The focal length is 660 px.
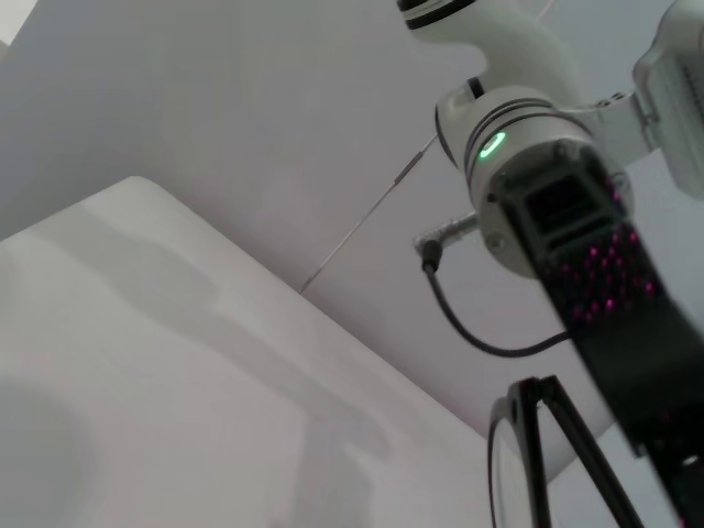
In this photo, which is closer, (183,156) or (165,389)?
(165,389)

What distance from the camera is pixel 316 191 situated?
0.702 metres

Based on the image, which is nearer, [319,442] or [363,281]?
[319,442]

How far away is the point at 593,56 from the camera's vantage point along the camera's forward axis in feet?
2.072

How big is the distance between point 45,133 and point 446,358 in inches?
19.49

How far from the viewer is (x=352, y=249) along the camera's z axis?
73.3 centimetres

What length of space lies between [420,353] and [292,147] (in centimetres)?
29.0

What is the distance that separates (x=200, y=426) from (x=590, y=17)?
19.26 inches

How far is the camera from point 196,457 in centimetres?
40.5

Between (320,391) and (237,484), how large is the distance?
195 millimetres

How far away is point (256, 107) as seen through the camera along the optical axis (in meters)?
0.664

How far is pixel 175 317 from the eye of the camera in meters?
0.516

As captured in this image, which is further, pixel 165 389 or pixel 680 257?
pixel 680 257

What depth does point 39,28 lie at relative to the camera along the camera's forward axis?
2.061 feet

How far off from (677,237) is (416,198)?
28.9 centimetres

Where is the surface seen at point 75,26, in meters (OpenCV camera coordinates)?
(-0.265, -0.223, 0.628)

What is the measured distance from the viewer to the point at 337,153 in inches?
26.91

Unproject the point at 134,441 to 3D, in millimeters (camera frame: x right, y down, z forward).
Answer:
(-126, 99, 377)

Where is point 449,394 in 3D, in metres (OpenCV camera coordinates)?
(0.110, 0.158, 0.819)

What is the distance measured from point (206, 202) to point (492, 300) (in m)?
0.333

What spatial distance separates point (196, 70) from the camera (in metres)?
0.647
